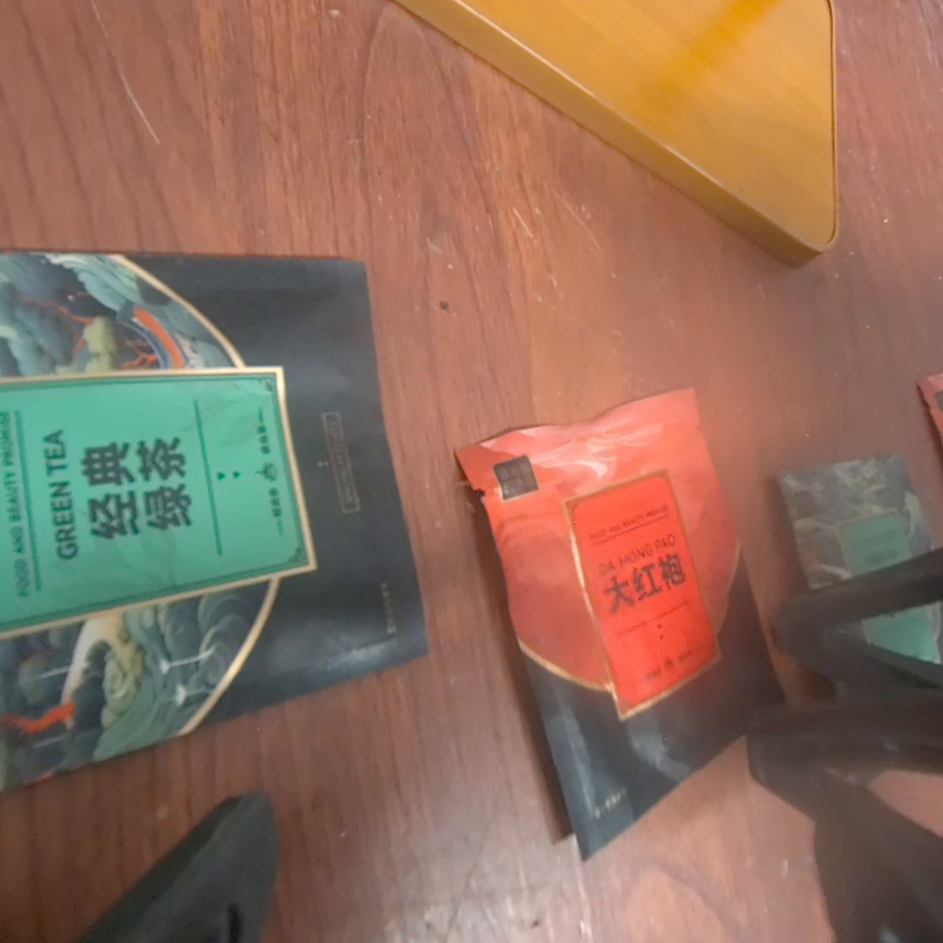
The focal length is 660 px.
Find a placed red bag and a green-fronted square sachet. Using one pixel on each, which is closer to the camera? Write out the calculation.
Placed red bag: at (613, 529), depth ~ 16.9 cm
Green-fronted square sachet: at (130, 497), depth ~ 11.2 cm
Comparison: 11.2 < 16.9
Closer to the camera: green-fronted square sachet
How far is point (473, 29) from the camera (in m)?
0.17
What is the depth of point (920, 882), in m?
0.07
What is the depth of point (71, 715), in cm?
10.2
